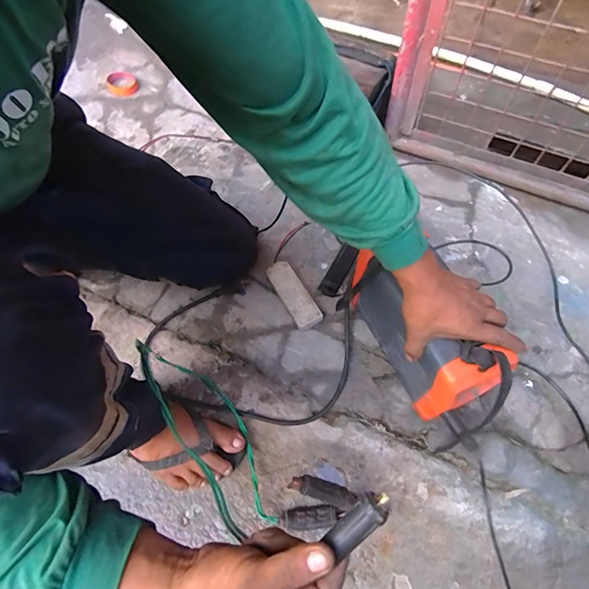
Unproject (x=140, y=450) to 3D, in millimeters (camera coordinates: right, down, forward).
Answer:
(-230, 232, 561)

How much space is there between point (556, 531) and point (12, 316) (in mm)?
700

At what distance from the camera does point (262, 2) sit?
0.26 m

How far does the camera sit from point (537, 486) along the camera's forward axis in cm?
55.5

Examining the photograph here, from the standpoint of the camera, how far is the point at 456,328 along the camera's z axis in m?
0.45

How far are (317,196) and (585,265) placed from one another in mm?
635

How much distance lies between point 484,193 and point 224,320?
2.035 feet

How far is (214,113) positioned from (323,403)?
0.45 metres

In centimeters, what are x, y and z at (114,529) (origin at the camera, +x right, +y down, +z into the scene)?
(-14.4, 18.8, 30.0)

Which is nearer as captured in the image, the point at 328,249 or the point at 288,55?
the point at 288,55

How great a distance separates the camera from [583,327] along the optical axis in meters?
0.66

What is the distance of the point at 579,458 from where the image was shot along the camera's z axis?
1.849 ft

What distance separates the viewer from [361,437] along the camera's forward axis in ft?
1.95

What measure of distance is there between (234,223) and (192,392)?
0.967ft

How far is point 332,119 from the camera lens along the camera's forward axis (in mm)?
337

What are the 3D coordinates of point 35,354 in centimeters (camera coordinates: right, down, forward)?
(-14.2, 3.3, 20.6)

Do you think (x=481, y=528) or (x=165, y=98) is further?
(x=165, y=98)

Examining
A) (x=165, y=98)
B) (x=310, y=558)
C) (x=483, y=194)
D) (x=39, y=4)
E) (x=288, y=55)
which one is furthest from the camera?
(x=165, y=98)

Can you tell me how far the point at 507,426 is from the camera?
0.59m

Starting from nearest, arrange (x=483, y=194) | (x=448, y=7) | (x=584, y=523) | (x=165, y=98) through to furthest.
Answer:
(x=584, y=523) < (x=448, y=7) < (x=483, y=194) < (x=165, y=98)

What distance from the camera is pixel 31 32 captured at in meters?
0.21

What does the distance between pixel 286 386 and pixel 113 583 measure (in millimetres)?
383
